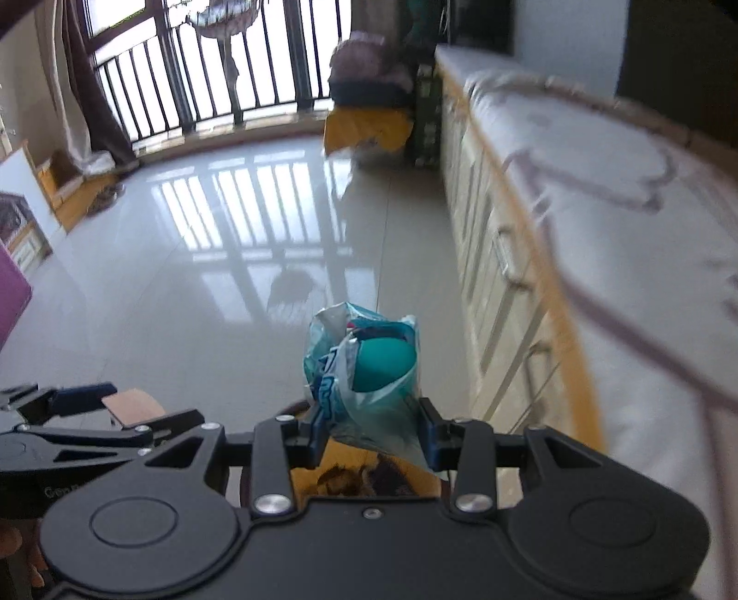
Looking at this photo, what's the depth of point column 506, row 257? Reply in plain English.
That's 39.1 centimetres.

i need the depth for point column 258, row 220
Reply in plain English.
The camera is 118.5 centimetres from point column 258, row 220.

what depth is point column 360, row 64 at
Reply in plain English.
About 102.7 centimetres from the camera.

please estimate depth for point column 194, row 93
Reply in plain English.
155.6 centimetres or so.

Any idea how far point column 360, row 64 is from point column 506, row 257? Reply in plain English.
I get 110.8 centimetres.

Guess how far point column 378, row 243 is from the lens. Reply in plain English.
Close to 104.1 centimetres.

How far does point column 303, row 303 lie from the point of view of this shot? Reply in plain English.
It's 90.3 centimetres away.

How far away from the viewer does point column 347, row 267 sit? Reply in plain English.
Approximately 98.0 centimetres.

